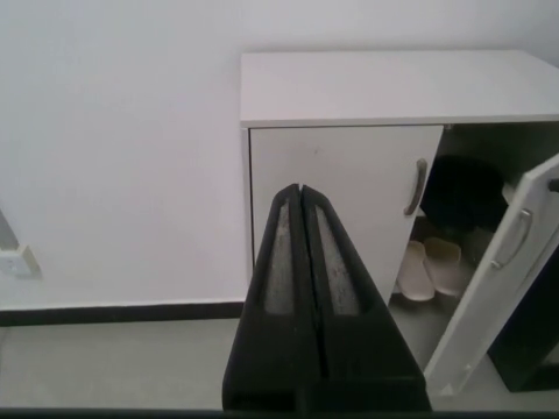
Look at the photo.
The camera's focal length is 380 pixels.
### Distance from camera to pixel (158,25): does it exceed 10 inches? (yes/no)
yes

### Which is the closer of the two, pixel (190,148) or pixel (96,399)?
pixel (190,148)

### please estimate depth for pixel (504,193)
26.3 inches

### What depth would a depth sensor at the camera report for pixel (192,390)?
35.7 inches

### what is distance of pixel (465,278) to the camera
30.3 inches

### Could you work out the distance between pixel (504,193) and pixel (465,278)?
7.7 inches

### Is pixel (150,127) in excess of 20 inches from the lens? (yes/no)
yes

